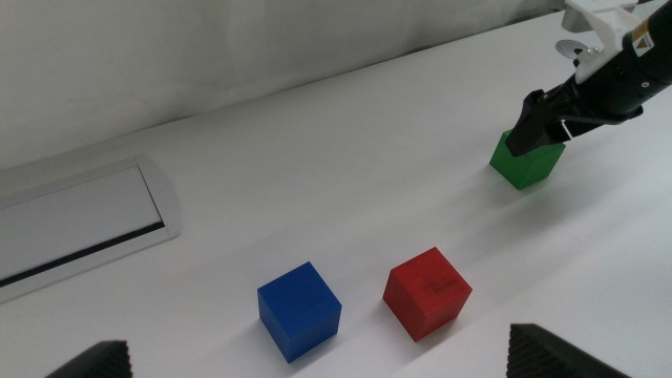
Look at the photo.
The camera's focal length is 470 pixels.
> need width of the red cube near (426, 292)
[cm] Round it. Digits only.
7
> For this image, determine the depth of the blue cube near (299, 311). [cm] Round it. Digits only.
36
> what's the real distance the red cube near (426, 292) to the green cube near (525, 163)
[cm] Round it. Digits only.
20
